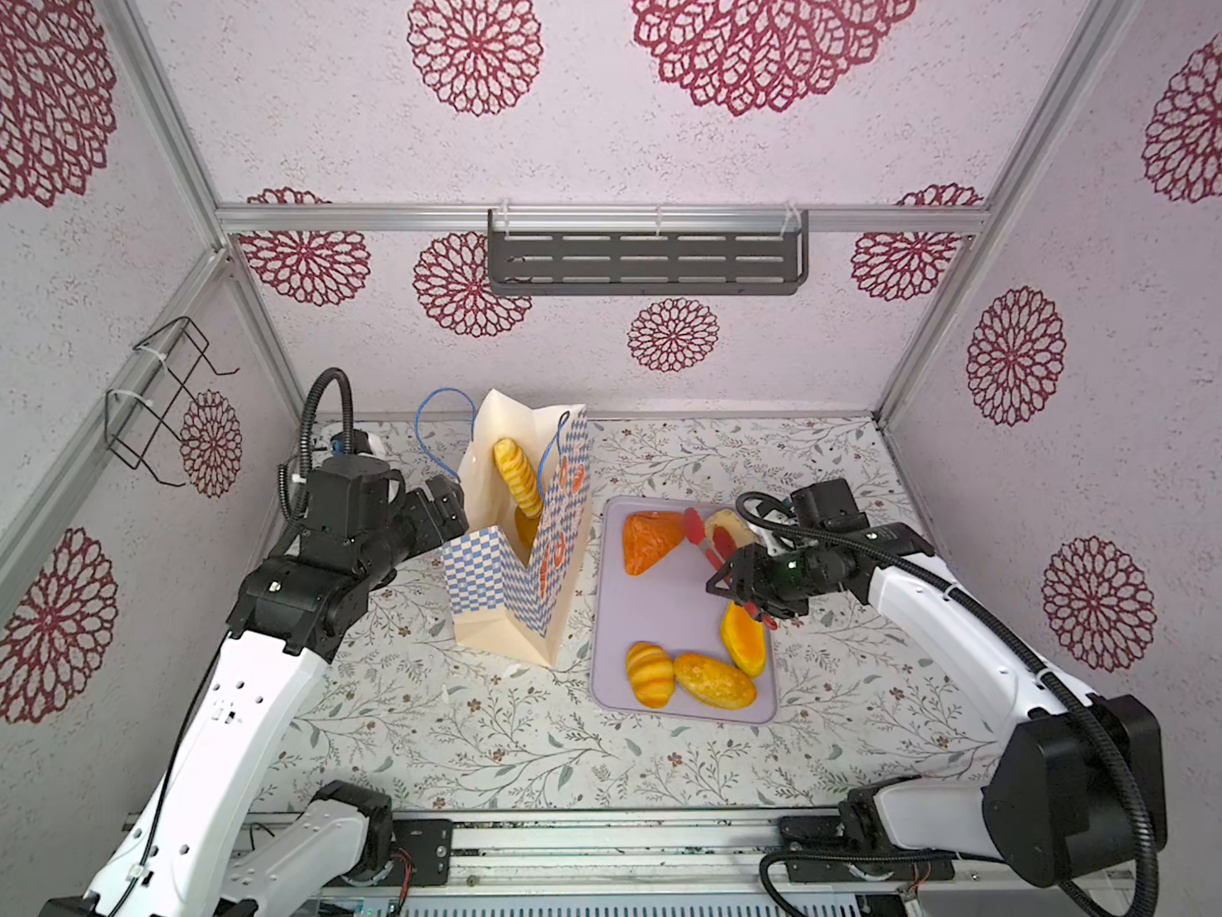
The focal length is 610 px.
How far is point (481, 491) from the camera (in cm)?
89.9
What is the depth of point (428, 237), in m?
0.995
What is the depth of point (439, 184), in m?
0.924
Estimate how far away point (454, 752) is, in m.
0.833
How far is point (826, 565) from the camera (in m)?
0.637
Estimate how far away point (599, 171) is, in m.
0.913
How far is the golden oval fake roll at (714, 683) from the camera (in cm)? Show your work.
Actual size ≈ 11.7 cm
Edges: (673, 665), (754, 701)
Size in pixels = √((754 − 673)² + (701 − 665)²) = 89 px
Depth = focal length × actual size / size in pixels = 610 × 11.7 / 89 = 80.2 cm
